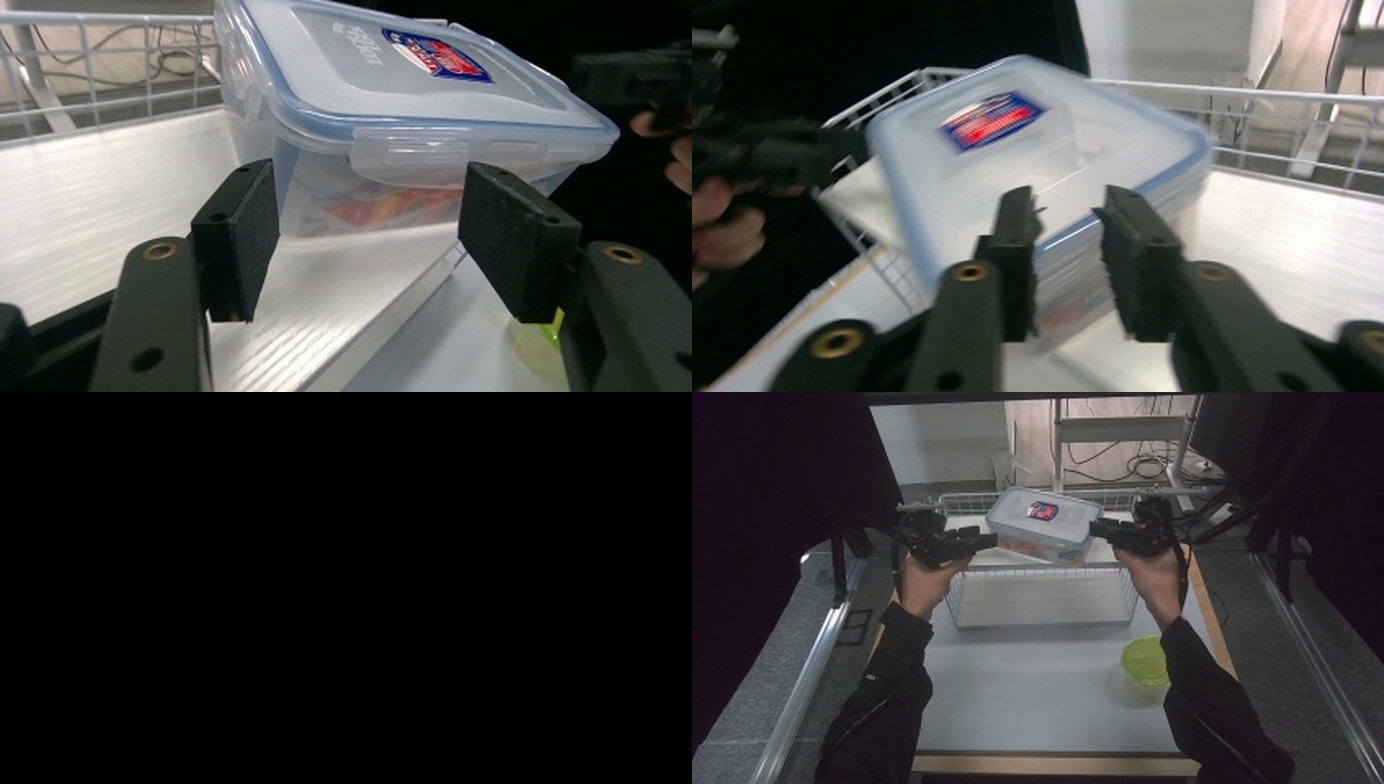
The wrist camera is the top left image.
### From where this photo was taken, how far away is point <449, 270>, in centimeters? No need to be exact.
44 cm.

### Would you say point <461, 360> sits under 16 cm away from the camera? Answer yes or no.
no

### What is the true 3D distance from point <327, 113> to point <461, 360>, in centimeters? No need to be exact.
Best guess: 35 cm.

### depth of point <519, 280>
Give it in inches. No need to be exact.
Looks like 3 in.

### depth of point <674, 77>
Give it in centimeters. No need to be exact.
The depth is 18 cm.

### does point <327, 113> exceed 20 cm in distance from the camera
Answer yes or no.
no

